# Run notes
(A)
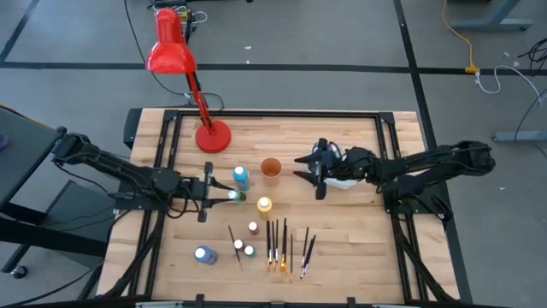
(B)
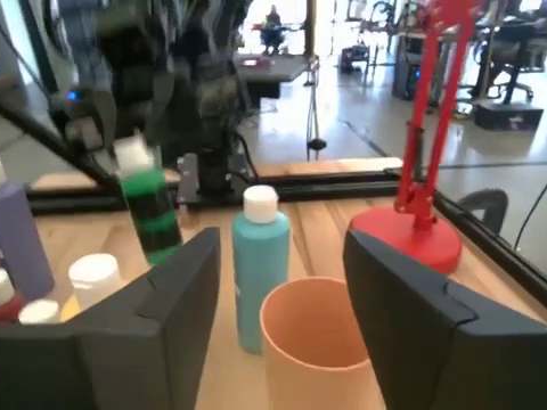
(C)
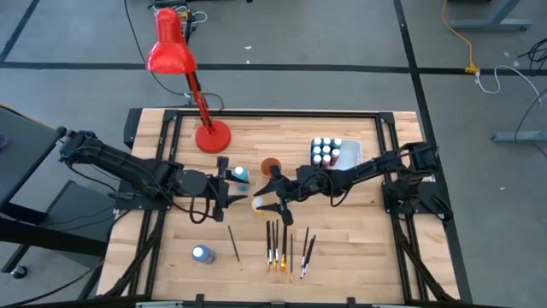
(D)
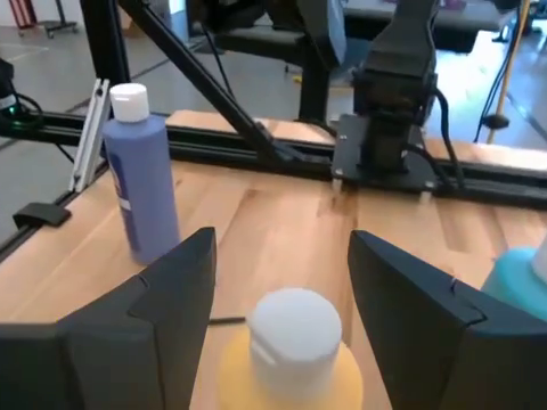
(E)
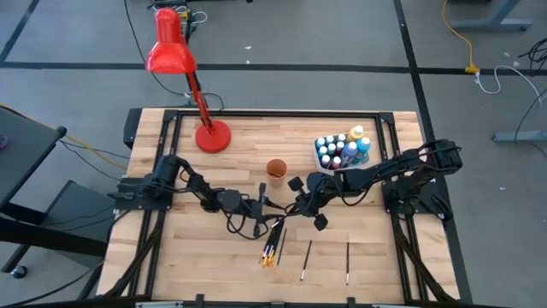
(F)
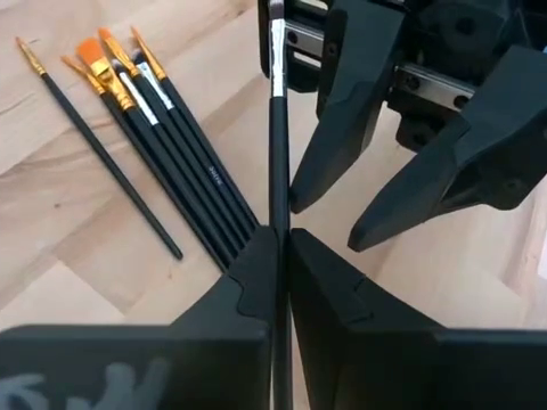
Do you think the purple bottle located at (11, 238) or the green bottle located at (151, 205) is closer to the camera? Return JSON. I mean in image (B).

{"value": "green bottle"}

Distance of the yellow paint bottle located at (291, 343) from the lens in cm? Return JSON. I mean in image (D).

{"value_cm": 10.2}

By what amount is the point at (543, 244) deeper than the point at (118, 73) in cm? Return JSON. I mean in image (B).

{"value_cm": 168.5}

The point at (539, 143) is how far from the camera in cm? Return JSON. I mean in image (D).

{"value_cm": 264.9}

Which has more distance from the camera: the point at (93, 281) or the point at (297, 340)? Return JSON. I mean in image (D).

{"value": "point at (93, 281)"}

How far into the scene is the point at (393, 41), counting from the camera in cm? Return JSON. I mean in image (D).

{"value_cm": 40.4}

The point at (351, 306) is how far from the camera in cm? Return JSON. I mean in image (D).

{"value_cm": 32.3}

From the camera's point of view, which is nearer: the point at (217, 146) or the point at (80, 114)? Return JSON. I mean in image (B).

{"value": "point at (80, 114)"}

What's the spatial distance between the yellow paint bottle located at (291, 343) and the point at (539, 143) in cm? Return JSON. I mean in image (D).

{"value_cm": 317.5}

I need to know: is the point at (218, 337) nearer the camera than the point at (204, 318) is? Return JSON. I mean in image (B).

{"value": false}

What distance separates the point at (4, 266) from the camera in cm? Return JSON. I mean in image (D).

{"value_cm": 34.0}

